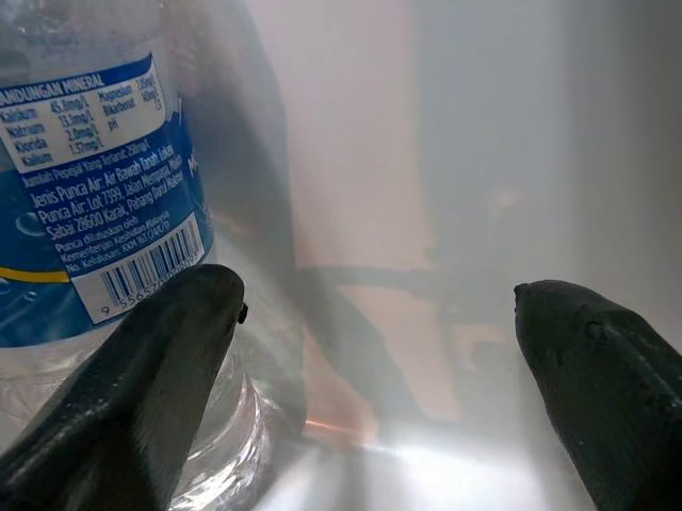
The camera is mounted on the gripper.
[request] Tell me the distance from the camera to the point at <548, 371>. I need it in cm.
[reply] about 8.6 centimetres
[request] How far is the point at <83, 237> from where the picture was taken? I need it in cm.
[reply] about 7.8 centimetres
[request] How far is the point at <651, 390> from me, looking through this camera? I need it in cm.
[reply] about 6.0 centimetres
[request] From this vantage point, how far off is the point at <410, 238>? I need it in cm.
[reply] about 12.2 centimetres
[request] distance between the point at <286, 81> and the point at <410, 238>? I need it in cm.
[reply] about 5.4 centimetres
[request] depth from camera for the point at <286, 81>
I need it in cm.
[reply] about 10.7 centimetres
